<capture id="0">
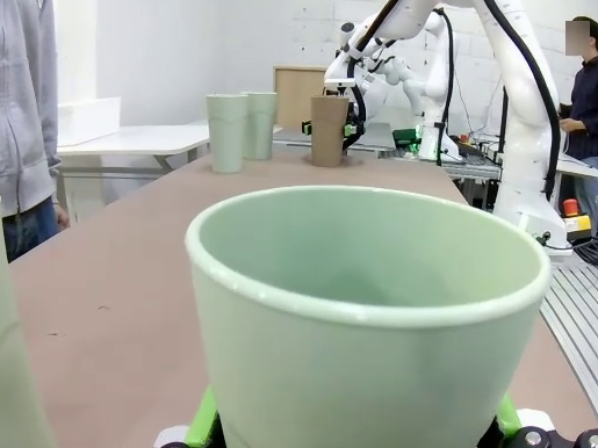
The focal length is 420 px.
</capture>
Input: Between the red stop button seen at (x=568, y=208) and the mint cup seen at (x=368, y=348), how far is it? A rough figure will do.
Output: 110 centimeters
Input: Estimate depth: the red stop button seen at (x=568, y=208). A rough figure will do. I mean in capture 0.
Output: 93 centimeters
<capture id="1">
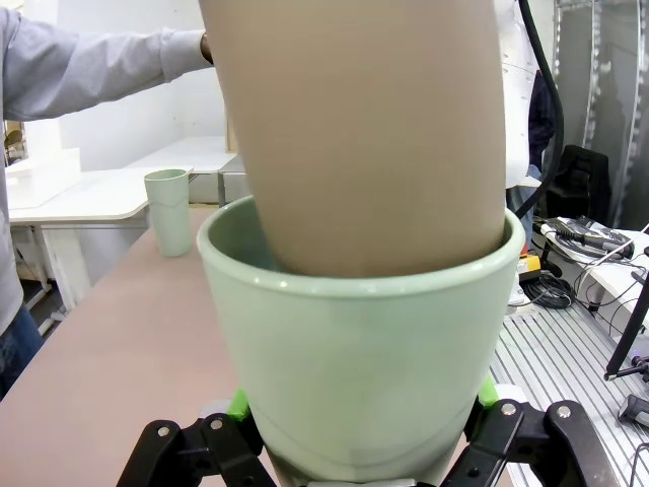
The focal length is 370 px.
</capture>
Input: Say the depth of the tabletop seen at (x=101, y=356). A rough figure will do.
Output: 42 centimeters
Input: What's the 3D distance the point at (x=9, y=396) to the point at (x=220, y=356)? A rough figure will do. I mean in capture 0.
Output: 11 centimeters
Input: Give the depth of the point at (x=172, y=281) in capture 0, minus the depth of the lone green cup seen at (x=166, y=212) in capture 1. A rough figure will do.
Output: -23 centimeters
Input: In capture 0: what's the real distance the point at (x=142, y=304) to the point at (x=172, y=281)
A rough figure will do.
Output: 5 centimeters
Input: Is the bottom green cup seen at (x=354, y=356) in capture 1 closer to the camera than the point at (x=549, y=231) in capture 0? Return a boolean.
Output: true
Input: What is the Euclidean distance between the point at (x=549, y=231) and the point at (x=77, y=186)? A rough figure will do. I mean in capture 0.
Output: 223 centimeters
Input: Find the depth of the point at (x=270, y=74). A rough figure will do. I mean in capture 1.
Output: 6 centimeters
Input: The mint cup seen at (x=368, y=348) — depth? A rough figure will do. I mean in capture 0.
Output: 6 centimeters
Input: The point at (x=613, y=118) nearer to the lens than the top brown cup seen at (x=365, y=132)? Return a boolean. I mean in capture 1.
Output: false
